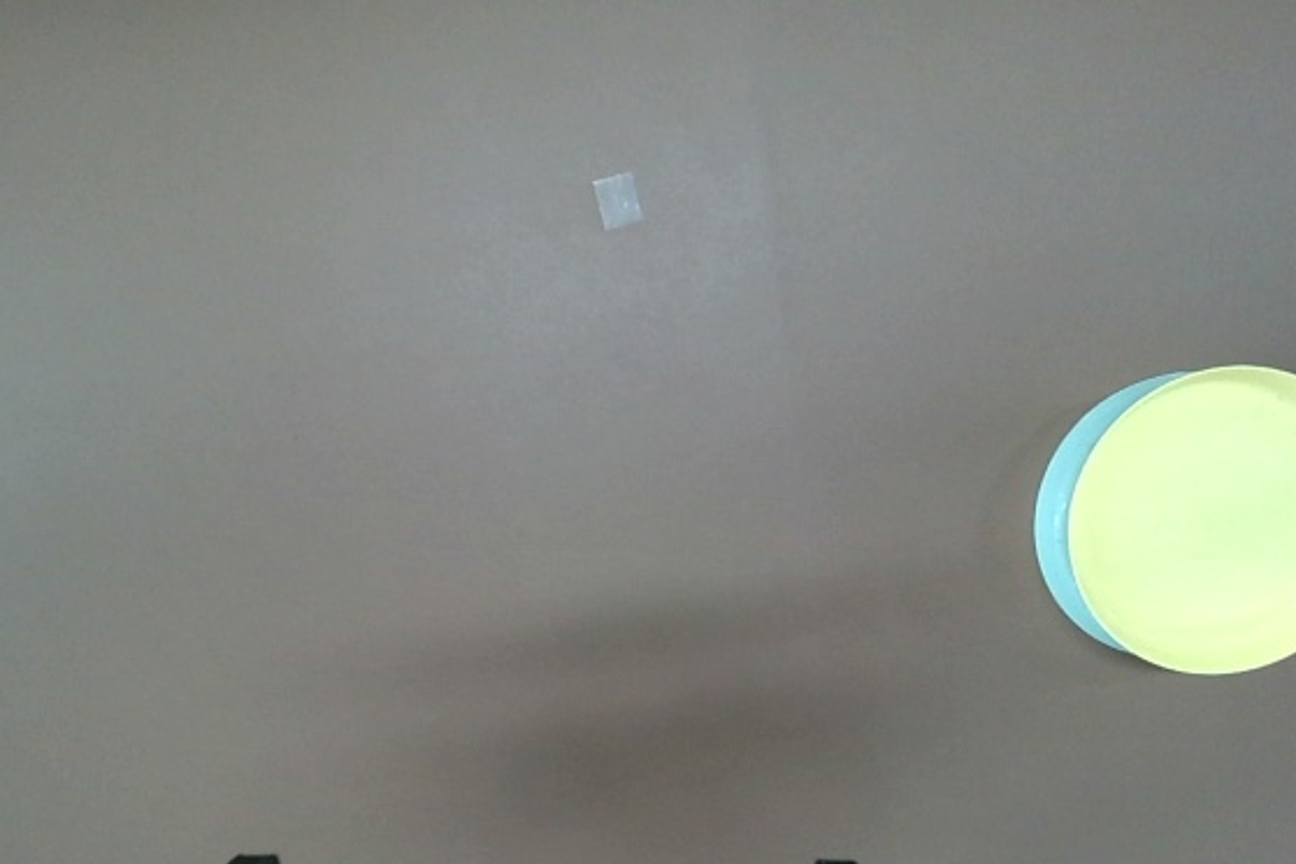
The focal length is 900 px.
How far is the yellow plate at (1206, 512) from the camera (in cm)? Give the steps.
Physical span ≈ 18.1 cm
Edge pixels: (1205, 372), (1205, 672)
Apparent span = 672 − 372 = 300 px
Depth = focal length × physical span ÷ apparent span = 900 × 18.1 ÷ 300 = 54.3 cm
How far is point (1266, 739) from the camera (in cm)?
57.8
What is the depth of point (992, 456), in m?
0.561
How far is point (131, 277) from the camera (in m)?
0.561
